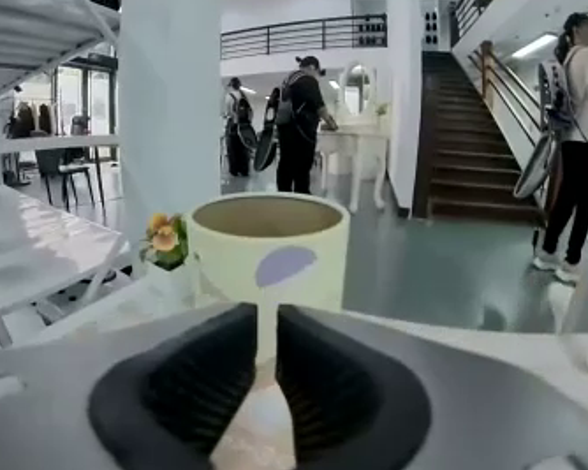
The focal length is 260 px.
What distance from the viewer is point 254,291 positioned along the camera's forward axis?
23.0 cm

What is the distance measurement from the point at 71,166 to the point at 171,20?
2.58m

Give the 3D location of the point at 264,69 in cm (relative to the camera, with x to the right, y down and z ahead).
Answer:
(-61.8, -371.9, 521.0)

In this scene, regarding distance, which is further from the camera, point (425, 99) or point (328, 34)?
point (328, 34)

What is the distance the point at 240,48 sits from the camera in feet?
17.27

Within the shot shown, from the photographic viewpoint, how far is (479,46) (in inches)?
131.07

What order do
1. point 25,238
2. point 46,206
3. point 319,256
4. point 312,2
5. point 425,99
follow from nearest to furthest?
point 319,256 < point 25,238 < point 46,206 < point 425,99 < point 312,2

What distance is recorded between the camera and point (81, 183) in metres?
2.90

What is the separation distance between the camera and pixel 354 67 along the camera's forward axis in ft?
9.20

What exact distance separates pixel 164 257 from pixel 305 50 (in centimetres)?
623.3

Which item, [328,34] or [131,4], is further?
[328,34]

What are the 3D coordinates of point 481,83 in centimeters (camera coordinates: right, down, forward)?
(324.6, -235.7, 353.1)

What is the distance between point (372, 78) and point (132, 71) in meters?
2.71

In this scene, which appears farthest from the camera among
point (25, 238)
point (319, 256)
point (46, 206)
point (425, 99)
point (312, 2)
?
point (312, 2)

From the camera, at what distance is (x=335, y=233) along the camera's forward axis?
244 mm

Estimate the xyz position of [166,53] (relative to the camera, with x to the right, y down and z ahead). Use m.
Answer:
(-0.322, -0.448, 0.520)

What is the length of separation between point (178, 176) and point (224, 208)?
420mm

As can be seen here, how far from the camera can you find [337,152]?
258.3cm

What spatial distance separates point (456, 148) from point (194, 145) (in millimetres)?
3335

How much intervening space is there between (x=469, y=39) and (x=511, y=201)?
3.40m

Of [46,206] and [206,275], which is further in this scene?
[46,206]

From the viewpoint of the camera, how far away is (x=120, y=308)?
37.7 cm

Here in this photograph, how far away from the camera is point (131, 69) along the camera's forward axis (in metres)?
0.56
